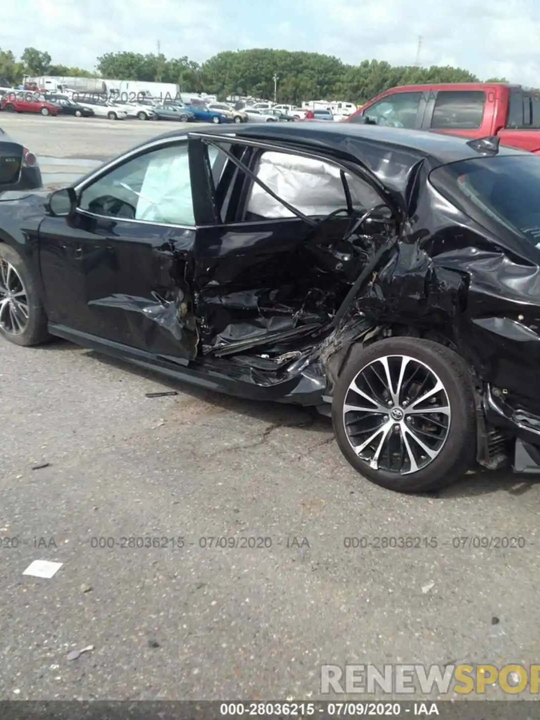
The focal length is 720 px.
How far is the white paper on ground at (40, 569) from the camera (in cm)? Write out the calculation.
Opposite edges: (22, 575), (62, 563)
True size ≈ 17.2 cm
Size in the image = √((62 - 22)² + (575 - 563)²) = 42 px
Depth = focal length × true size / size in the image = 720 × 17.2 / 42 = 294.9 cm
